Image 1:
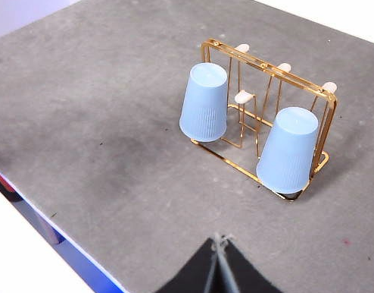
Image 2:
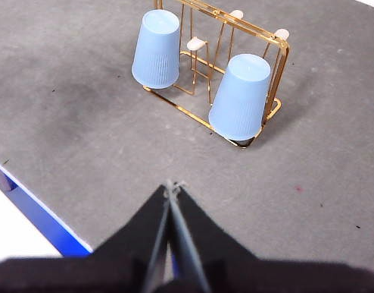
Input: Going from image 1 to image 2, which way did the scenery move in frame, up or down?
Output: Up
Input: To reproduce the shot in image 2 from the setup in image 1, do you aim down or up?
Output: Down
